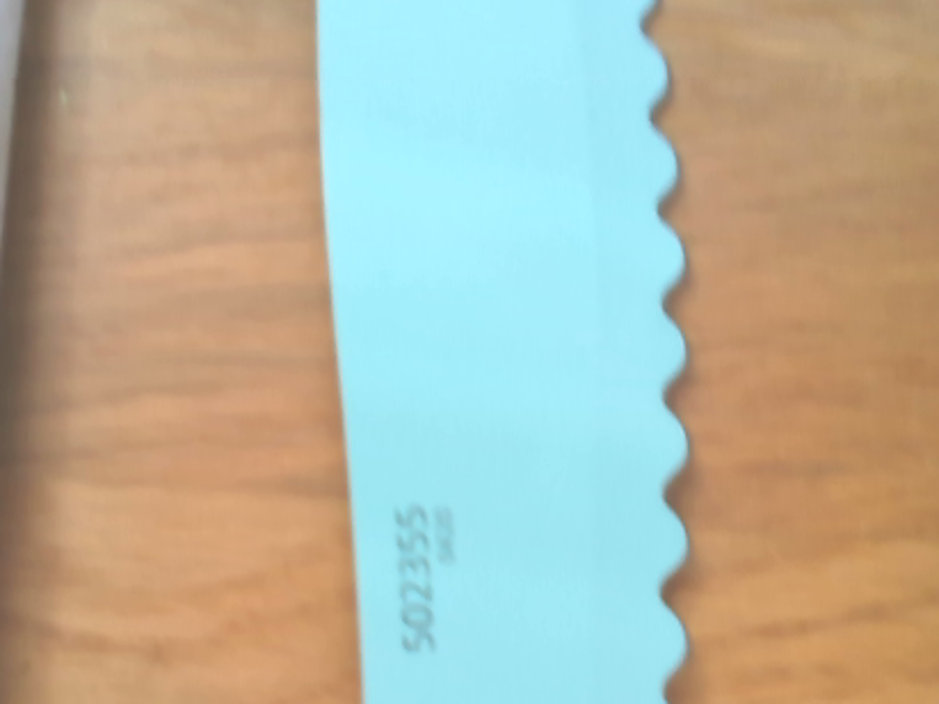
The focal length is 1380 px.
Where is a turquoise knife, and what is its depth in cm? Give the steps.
Position in the image: (499, 168)
Opposite edges: (356, 538), (682, 527)
Size in pixels = √((682 − 356)² + (538 − 527)²) = 326 px
Physical size ≈ 3.4 cm
Depth = focal length × physical size ÷ size in pixels = 1380 × 3.4 ÷ 326 = 14.4 cm
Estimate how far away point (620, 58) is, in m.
0.15
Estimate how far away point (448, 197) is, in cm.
14.8
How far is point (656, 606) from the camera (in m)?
0.14
